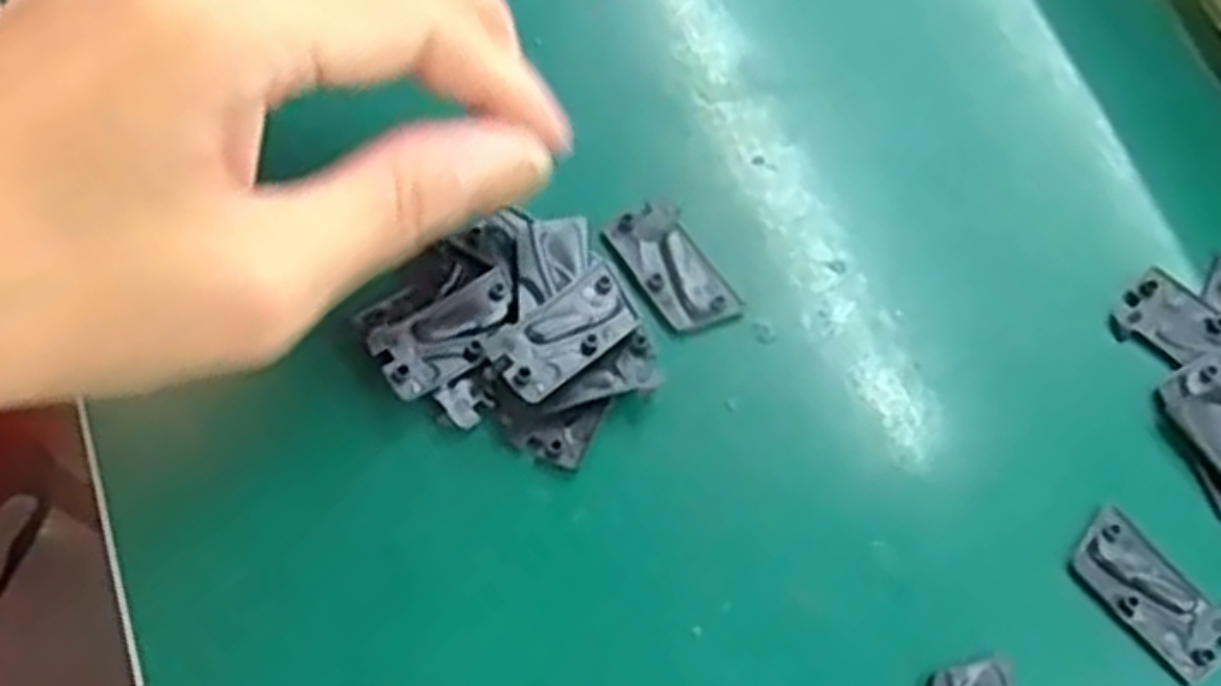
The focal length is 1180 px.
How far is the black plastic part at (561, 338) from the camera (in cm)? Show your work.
Endpoints: (504, 381), (621, 286)
True size ≈ 3.1 cm
Size in the image = sqrt((621 - 504)^2 + (381 - 286)^2) = 151 px
Depth = focal length * true size / size in the image = 1180 * 3.1 / 151 = 24.2 cm
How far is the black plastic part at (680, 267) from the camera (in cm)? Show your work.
Endpoints: (629, 210), (712, 327)
True size ≈ 3.1 cm
Size in the image = sqrt((712 - 629)^2 + (327 - 210)^2) = 143 px
Depth = focal length * true size / size in the image = 1180 * 3.1 / 143 = 25.6 cm
